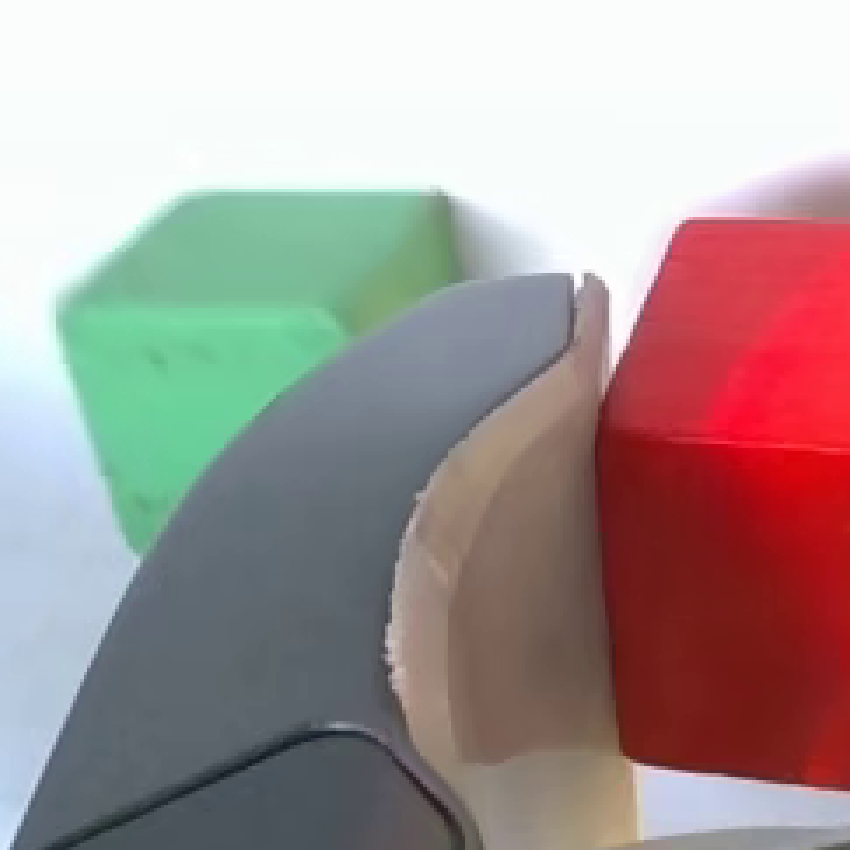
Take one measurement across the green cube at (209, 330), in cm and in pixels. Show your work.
Actual span: about 5.0 cm
Edge pixels: (91, 435), (367, 193)
Apparent span = sqrt((367 - 91)^2 + (435 - 193)^2) = 367 px
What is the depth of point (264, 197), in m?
0.20
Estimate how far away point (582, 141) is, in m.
0.19
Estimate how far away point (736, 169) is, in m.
0.18
